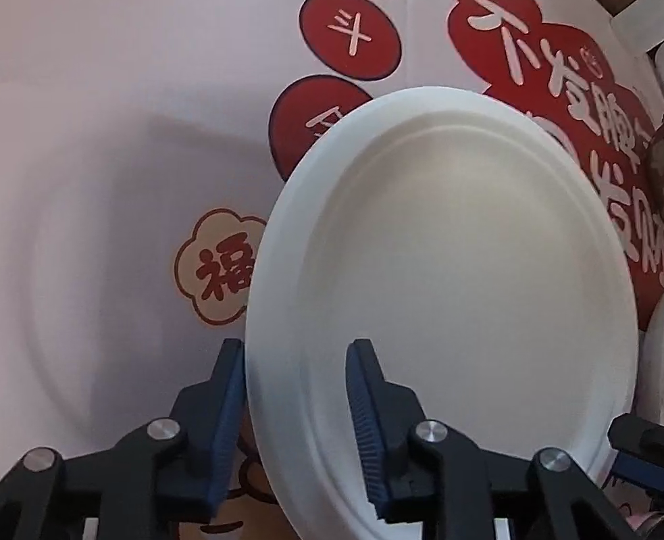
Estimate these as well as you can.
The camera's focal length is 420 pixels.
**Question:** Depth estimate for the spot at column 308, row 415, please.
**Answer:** 11.8 centimetres

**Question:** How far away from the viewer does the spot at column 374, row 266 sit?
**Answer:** 15.5 centimetres

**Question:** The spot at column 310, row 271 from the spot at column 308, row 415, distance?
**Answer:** 4.5 centimetres

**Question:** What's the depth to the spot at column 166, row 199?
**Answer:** 13.3 centimetres

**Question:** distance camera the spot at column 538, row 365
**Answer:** 18.4 centimetres

